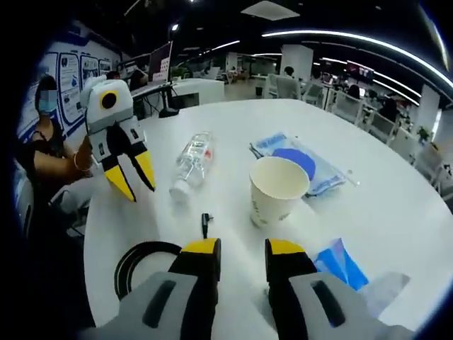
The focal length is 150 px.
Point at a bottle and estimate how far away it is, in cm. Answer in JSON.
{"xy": [193, 166], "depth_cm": 24.4}
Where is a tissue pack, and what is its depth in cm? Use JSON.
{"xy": [340, 265], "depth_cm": 10.3}
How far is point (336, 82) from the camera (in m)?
2.628
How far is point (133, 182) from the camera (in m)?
0.265
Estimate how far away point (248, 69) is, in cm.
479.7
